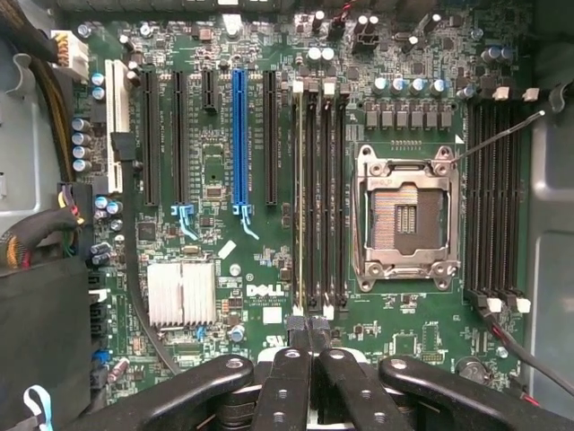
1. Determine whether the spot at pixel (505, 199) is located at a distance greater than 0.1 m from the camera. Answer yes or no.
Yes
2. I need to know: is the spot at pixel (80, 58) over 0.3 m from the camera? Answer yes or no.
No
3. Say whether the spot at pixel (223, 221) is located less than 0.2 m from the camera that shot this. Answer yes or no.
No
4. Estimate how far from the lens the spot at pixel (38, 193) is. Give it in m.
0.217 m
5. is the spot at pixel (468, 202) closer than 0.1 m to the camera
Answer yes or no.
No
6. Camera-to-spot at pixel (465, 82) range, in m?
0.248 m
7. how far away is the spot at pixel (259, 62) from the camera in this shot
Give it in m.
0.244 m
